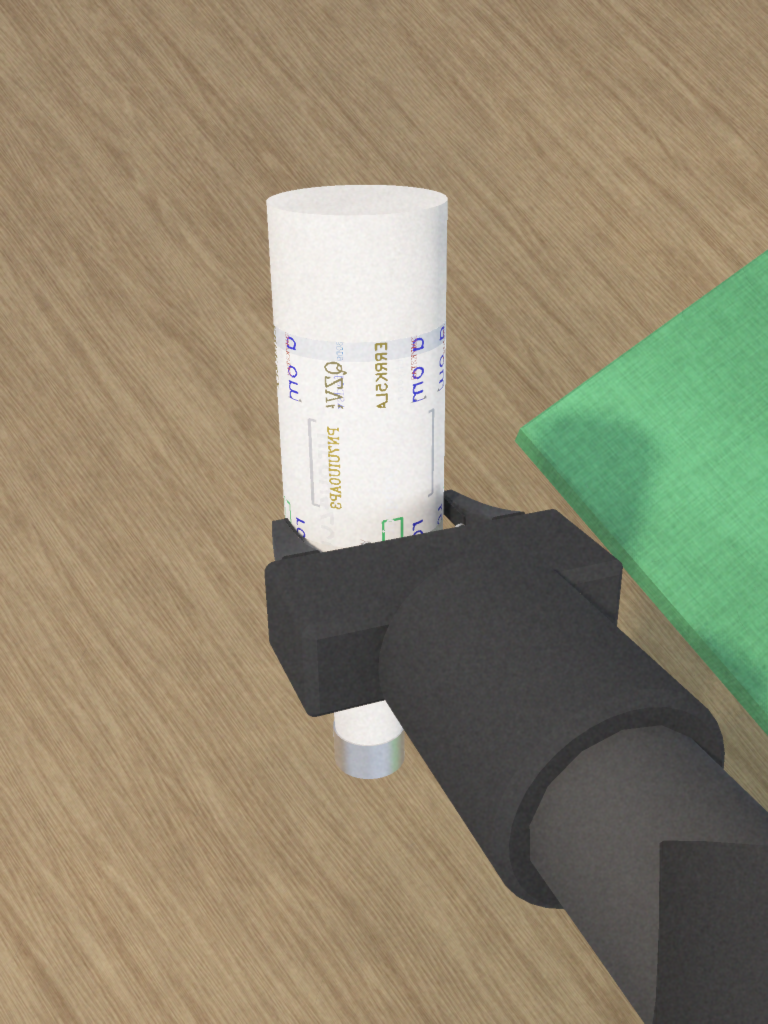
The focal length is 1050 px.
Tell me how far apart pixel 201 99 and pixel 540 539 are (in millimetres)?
1848

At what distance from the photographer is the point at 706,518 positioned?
79.1cm

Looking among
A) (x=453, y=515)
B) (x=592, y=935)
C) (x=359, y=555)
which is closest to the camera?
(x=592, y=935)

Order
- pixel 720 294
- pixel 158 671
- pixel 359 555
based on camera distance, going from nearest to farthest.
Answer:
pixel 359 555
pixel 720 294
pixel 158 671

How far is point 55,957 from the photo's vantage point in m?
1.491

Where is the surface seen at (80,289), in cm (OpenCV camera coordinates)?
(-52.8, -38.7, 183.1)

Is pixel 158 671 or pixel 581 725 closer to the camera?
pixel 581 725

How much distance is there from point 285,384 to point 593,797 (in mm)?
187

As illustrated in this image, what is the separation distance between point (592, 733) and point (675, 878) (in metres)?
0.045

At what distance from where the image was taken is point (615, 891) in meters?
0.213

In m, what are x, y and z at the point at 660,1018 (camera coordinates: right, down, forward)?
(0.050, 0.092, 0.191)

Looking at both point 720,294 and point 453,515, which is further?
point 720,294

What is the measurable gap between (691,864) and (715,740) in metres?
0.066

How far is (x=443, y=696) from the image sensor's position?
0.268 metres

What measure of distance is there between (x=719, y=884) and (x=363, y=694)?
0.465 feet

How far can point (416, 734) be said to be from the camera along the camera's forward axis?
28.2cm

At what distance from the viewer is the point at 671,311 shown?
1.873 metres

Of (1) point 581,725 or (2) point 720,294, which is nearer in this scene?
(1) point 581,725

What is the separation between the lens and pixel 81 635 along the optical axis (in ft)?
5.377

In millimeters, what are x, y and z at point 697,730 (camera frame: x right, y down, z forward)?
(74, 52, 249)

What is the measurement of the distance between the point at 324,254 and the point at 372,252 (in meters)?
0.015

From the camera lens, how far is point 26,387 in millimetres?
1768

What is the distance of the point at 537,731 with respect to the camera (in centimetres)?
23.8
